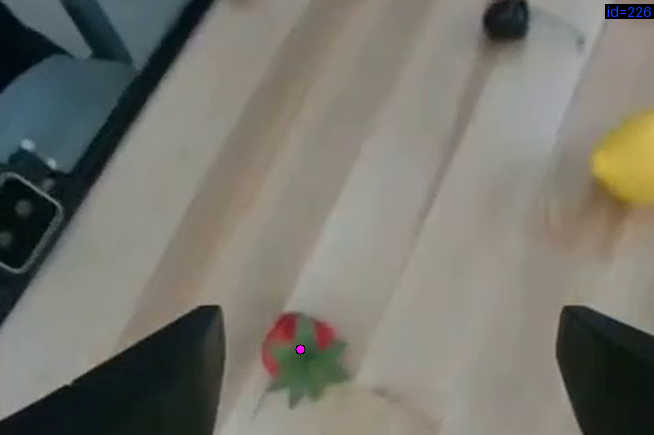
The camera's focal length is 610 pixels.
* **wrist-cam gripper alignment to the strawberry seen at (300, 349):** Left 34 mm; down 92 mm.
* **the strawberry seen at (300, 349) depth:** 274 mm.
